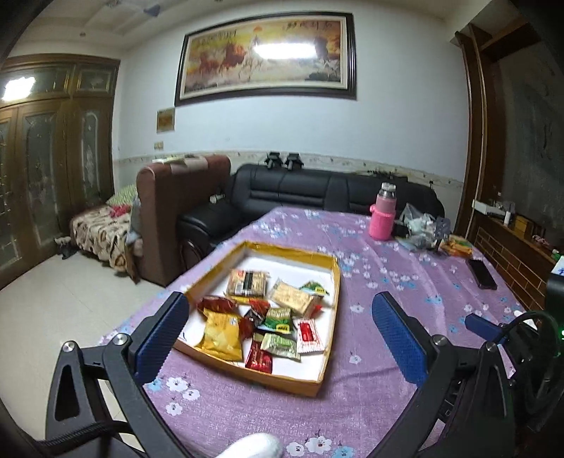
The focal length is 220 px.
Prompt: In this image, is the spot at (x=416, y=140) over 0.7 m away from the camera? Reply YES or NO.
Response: YES

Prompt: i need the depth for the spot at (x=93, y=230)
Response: 1.47 m

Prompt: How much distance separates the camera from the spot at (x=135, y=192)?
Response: 2.05 m

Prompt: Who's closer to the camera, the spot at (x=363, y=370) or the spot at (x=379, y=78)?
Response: the spot at (x=363, y=370)

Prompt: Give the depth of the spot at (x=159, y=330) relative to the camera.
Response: 0.08 m

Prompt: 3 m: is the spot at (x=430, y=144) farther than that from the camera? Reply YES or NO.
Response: NO

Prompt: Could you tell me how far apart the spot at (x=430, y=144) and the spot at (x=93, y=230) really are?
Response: 3.16 m

